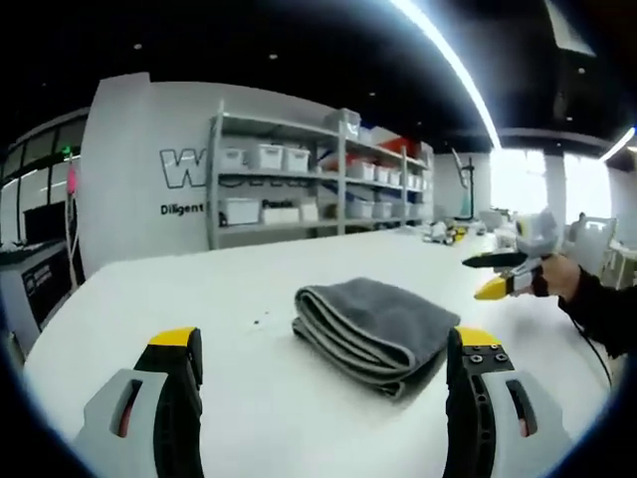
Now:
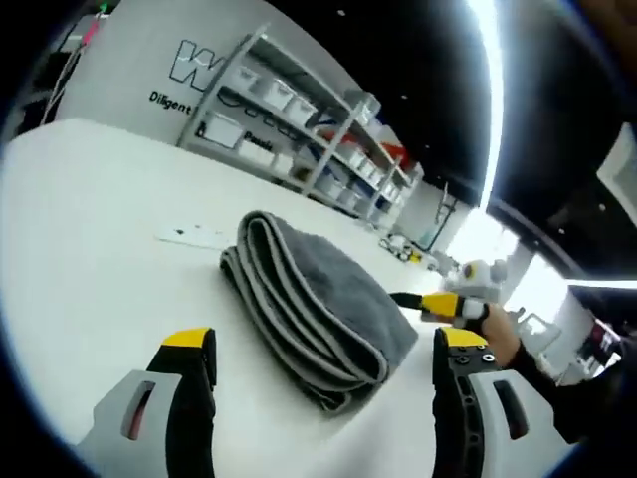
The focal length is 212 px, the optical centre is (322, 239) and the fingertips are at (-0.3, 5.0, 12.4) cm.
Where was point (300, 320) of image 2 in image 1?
[353, 346]
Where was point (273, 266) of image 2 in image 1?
[325, 320]
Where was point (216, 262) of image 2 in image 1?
[291, 331]
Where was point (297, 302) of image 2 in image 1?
[348, 336]
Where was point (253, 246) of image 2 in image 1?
[309, 312]
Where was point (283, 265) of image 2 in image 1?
[331, 316]
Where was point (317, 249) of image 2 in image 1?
[354, 291]
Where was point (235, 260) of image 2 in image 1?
[301, 326]
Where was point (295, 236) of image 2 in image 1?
[333, 291]
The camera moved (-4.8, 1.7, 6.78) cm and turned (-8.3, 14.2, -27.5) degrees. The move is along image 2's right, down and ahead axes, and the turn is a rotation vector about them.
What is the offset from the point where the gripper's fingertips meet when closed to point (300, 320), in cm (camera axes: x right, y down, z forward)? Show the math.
In image 1: (353, 346)
Lens distortion: small
Without the rotation = (353, 346) rotated by (8.3, -14.2, 27.5) degrees = (258, 303)
Disparity in x = 258 - 300 = -42 px
Pixels from centre = 258 - 322 = -64 px
Depth = (focal length * move right - pixels from centre * move ahead) / disparity = (212 * (-4.8) - (-64) * 6.78) / (-42) = (-1017.6 - (-433.92)) / (-42) = -583.68 / (-42) = 13.9 cm
Right of the camera: about -1.5 cm
Down from the camera: about 5.7 cm
From the fingertips = (right, down, depth) - fingertips = (-1.5, 5.7, 13.9) - (-0.3, 5.0, 12.4) = (-1.2, 0.7, 1.5) cm
Between the fingers? no
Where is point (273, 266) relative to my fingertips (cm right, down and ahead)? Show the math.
In image 1: (325, 320)
Lens distortion: small
Without the rotation = (325, 320) rotated by (8.3, -14.2, 27.5) degrees = (243, 270)
Disparity in x = 243 - 273 = -30 px
Pixels from centre = 243 - 322 = -79 px
Depth = (focal length * move right - pixels from centre * move ahead) / disparity = (212 * (-4.8) - (-79) * 6.78) / (-30) = (-1017.6 - (-535.62)) / (-30) = -481.98 / (-30) = 16.1 cm
Right of the camera = (x - centre x) * depth / focal length = (273 - 322) * 16.1 / 212 = -3.7 cm
Down from the camera = (y - centre y) * depth / focal length = (266 - 239) * 16.1 / 212 = 2.1 cm
From the fingertips = (right, down, depth) - fingertips = (-3.7, 2.1, 16.1) - (-0.3, 5.0, 12.4) = (-3.4, -2.9, 3.7) cm
Between the fingers? no
